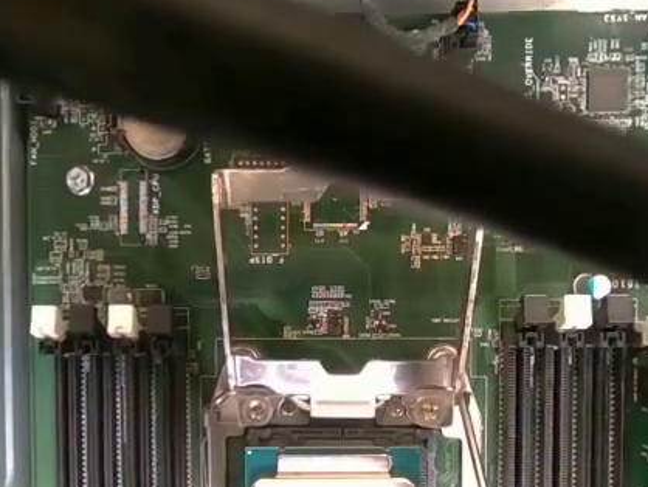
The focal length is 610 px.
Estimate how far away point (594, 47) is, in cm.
16.4
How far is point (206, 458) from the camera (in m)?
0.172
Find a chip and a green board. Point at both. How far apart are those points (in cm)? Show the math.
Chip: pixel (606, 82), depth ~ 16.4 cm
Green board: pixel (341, 279), depth ~ 17.0 cm
Offset in the image plane ~ 8.9 cm
Depth offset = 17.0 - 16.4 = 0.6 cm
Total distance = sqrt(offset in the image plane**2 + depth offset**2) = sqrt(8.9**2 + 0.6**2) = 8.9 cm
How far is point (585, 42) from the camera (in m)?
0.164
